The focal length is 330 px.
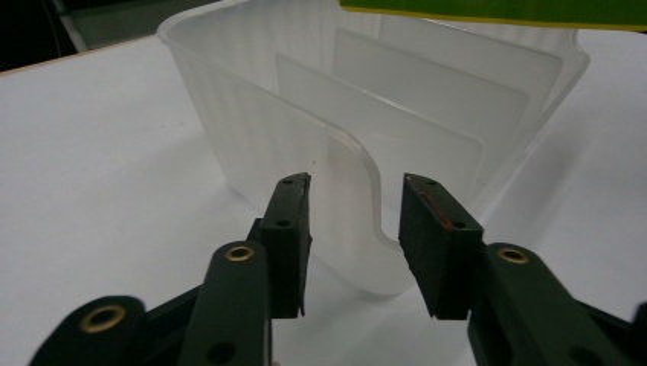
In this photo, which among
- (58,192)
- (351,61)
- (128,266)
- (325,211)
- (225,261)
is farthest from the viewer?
(351,61)

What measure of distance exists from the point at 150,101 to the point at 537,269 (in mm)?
291

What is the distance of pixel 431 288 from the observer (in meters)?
0.08

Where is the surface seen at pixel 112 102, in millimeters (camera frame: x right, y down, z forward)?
(-173, -66, 269)

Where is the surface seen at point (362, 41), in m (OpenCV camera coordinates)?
(0.027, -0.097, 0.227)

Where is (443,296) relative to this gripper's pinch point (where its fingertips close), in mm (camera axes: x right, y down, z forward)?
(18, 19, -38)

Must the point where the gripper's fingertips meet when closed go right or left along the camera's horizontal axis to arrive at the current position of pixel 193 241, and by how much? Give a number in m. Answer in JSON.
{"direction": "left", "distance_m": 0.078}

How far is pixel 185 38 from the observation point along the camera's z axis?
0.565ft

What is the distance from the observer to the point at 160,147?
0.753 ft

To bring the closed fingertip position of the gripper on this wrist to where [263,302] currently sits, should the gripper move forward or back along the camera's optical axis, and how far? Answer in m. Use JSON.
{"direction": "back", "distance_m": 0.060}

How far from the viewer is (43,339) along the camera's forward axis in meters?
0.14

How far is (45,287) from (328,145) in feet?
0.52

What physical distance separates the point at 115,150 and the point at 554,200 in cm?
28.6

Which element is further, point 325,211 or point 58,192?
point 58,192

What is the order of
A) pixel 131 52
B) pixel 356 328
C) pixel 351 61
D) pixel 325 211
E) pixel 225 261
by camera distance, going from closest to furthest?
pixel 225 261
pixel 325 211
pixel 356 328
pixel 351 61
pixel 131 52

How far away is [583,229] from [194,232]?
0.21 metres

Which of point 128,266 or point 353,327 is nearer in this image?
point 353,327

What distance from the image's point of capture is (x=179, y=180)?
0.677ft

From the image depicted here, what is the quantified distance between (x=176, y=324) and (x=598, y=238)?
212 millimetres

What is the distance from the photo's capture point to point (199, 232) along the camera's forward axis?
17.8 centimetres

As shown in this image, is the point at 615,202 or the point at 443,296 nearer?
the point at 443,296

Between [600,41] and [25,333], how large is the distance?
545mm

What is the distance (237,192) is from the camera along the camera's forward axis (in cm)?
19.9

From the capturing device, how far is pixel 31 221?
18.1cm

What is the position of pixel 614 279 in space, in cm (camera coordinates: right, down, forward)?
(14.2, 4.7, 16.1)

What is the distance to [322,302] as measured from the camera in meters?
0.15

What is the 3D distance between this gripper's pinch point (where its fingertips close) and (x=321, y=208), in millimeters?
15
